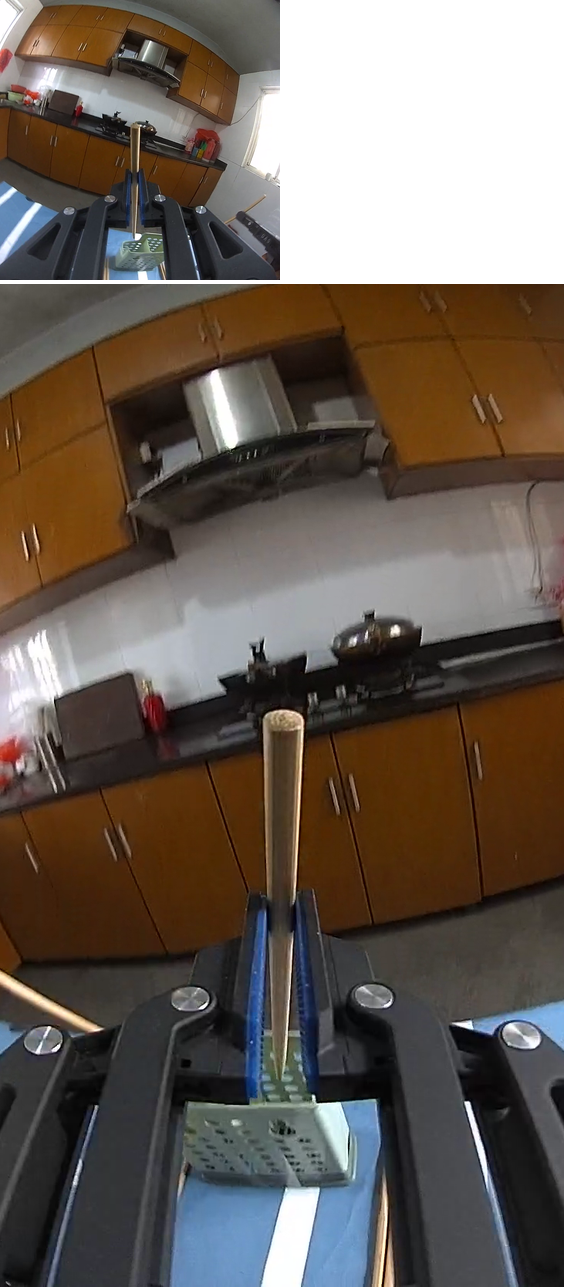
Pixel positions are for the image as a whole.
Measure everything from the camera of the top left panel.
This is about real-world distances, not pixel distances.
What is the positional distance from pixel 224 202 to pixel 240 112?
1.407 meters

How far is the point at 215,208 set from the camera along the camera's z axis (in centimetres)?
159.0

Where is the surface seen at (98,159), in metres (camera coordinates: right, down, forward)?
(-0.436, 0.214, 1.346)

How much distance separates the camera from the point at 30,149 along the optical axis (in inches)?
45.76

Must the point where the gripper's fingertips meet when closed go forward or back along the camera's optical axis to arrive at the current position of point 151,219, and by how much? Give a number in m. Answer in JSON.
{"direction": "back", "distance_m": 0.067}

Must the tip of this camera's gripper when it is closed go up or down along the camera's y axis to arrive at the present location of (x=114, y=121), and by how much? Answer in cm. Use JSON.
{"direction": "up", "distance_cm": 23.9}

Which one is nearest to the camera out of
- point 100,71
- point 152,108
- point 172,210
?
point 172,210

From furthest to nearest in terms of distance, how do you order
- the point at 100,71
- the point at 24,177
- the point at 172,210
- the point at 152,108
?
the point at 152,108 → the point at 100,71 → the point at 24,177 → the point at 172,210

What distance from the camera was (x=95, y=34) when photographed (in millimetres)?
1195

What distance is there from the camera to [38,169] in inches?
48.61

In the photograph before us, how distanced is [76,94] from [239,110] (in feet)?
8.367

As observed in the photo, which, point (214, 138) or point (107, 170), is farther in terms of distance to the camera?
point (214, 138)

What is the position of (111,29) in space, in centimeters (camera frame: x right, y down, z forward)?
(-33.8, -139.5, 121.7)

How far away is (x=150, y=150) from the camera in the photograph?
4.665 ft

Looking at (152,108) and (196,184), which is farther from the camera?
(152,108)

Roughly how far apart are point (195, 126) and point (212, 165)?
2.412ft

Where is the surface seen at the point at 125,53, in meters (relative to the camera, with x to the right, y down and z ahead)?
(-0.206, -1.288, 1.649)

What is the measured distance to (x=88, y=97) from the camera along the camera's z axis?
5.625 feet

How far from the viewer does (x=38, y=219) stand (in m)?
0.284

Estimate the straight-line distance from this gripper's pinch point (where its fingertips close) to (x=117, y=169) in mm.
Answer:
1330

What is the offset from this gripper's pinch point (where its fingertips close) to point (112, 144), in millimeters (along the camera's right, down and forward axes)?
(-280, 12, 1208)

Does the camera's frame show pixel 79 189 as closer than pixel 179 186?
Yes

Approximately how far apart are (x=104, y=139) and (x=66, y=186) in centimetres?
79.2

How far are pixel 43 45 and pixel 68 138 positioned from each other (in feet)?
4.564

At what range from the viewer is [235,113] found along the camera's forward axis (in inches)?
69.17

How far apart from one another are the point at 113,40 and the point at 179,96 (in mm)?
1130

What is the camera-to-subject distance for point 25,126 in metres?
1.094
